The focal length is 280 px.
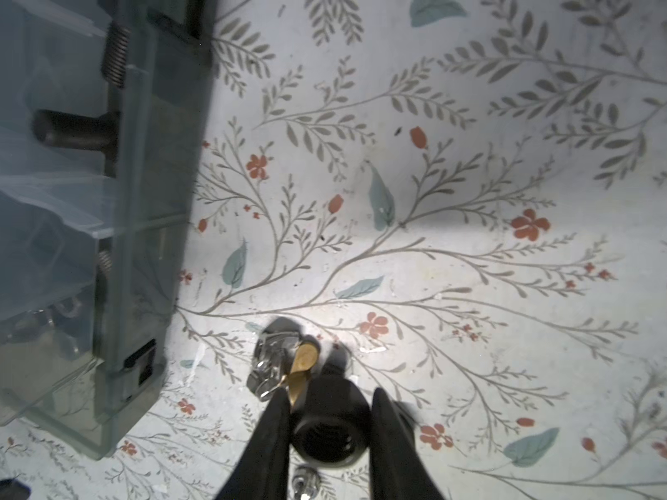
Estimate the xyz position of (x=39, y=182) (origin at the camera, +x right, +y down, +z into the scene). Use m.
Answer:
(-0.143, -0.031, 0.134)

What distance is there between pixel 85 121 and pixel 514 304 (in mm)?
230

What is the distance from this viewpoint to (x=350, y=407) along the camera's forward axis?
3.32 inches

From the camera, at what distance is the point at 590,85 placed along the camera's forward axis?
0.369ft

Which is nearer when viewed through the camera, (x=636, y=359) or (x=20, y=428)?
(x=636, y=359)

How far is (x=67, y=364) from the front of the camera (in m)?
0.197

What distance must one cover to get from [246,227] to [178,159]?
0.048 m

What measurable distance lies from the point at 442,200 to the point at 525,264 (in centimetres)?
4.9

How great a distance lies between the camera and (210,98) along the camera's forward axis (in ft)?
0.489

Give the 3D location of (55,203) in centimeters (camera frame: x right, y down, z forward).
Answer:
(-12.5, -2.0, 12.4)

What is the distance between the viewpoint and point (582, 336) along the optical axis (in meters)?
0.138

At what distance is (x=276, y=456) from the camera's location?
66 millimetres

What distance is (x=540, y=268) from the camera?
0.134 metres

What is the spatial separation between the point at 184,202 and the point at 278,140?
0.212ft

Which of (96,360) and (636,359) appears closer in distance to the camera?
(636,359)

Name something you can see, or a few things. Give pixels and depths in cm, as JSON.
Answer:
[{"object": "black hex nut", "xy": [329, 424], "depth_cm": 8.3}]

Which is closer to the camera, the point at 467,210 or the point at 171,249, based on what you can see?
the point at 467,210

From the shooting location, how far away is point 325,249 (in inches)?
6.19
